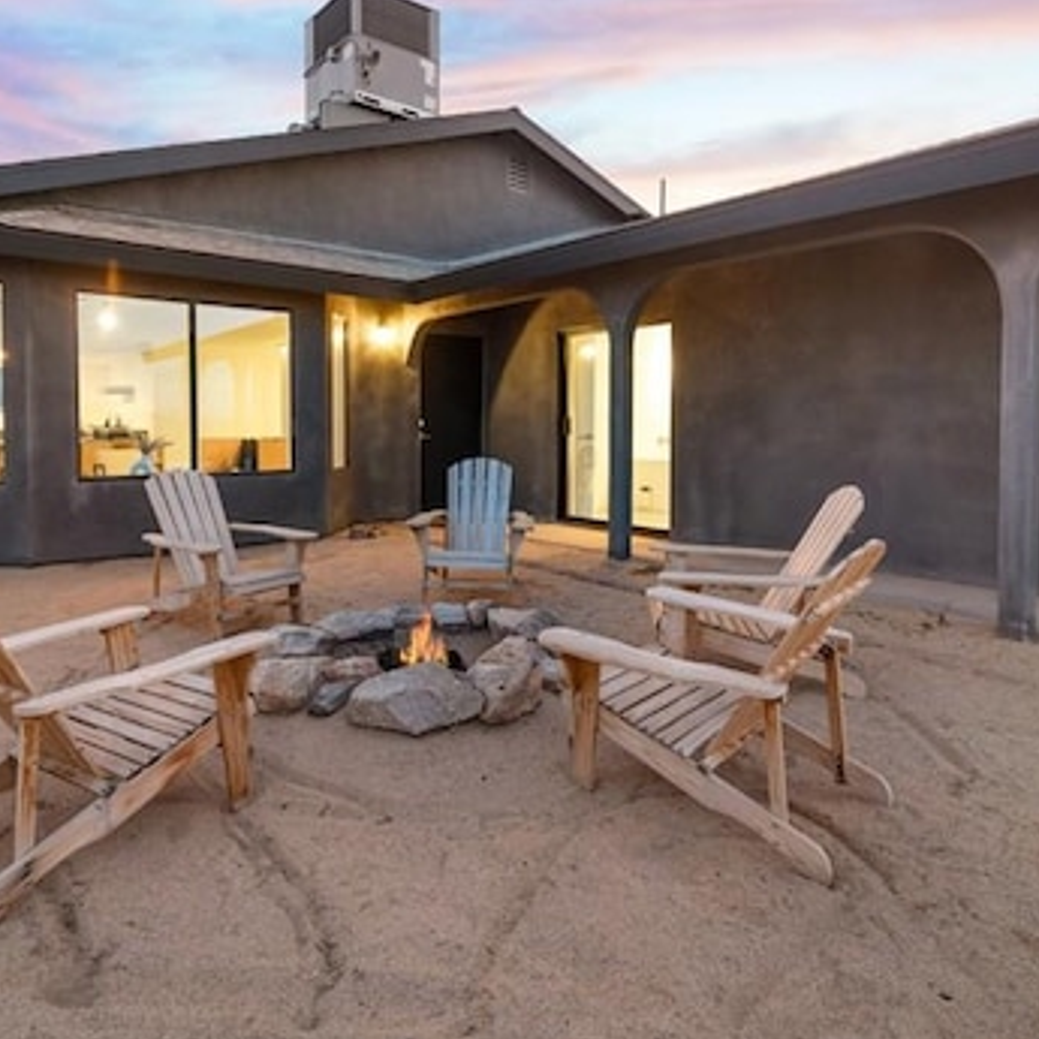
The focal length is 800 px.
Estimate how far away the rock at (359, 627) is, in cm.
419.1
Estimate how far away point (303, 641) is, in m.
3.977
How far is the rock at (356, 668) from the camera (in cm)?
371.5
